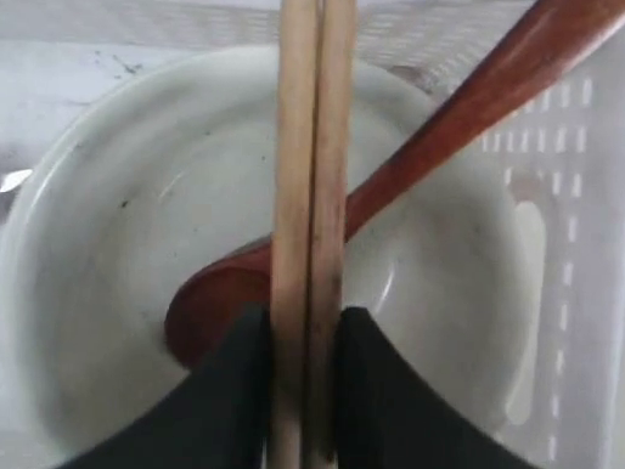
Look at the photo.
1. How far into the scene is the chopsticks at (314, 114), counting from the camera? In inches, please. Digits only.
4.1
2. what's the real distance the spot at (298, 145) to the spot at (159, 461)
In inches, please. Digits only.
2.2
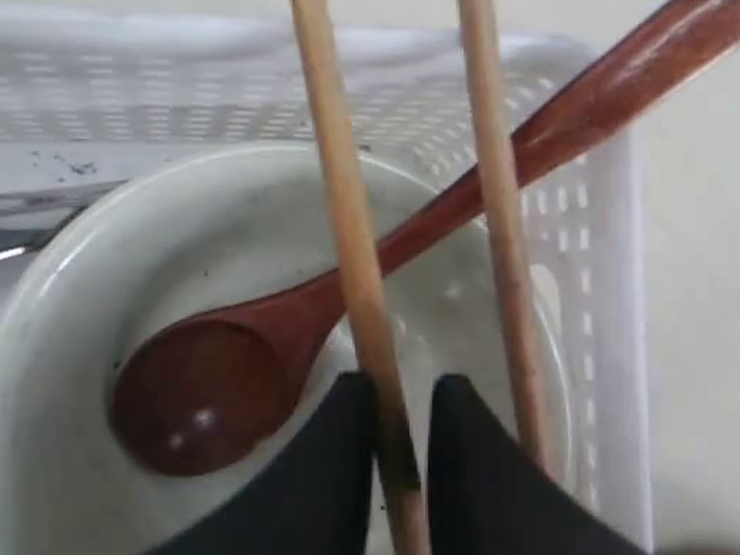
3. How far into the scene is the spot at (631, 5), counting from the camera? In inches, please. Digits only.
9.9
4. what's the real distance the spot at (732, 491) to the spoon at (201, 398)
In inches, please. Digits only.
8.1
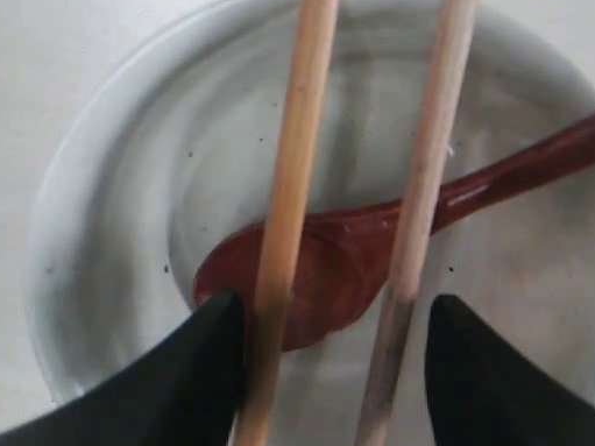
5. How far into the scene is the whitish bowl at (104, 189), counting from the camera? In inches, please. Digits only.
4.9
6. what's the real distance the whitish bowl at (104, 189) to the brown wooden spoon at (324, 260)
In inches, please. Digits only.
2.1
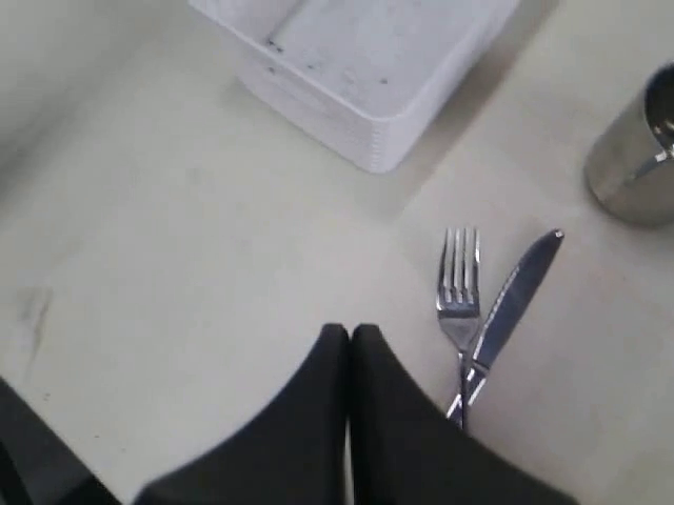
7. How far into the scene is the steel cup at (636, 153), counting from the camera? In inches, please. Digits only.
11.2
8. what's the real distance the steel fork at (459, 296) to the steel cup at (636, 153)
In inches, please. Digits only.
5.0
